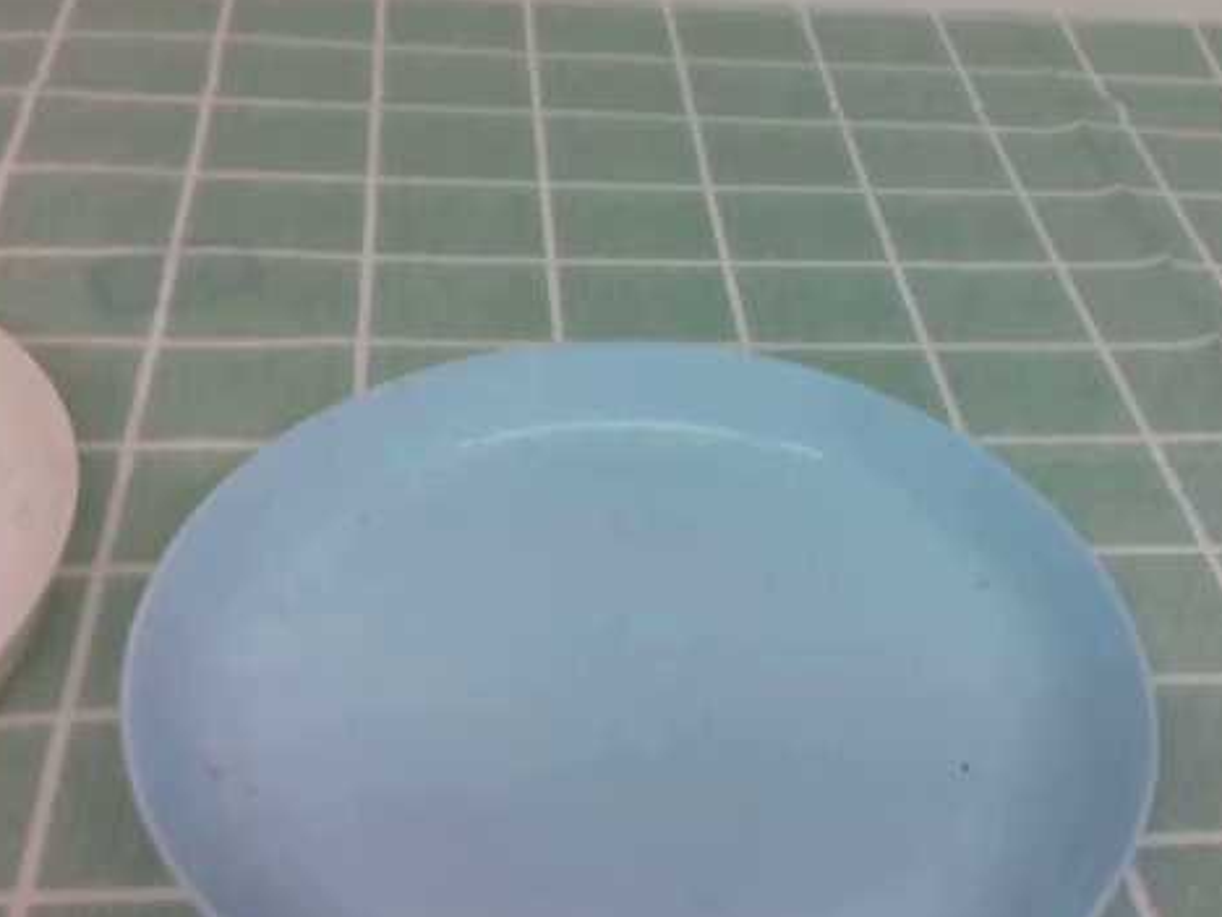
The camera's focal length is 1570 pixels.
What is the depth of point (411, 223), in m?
0.413
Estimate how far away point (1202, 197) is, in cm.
47.8
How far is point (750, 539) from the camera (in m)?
0.341
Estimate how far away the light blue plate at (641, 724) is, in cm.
28.0
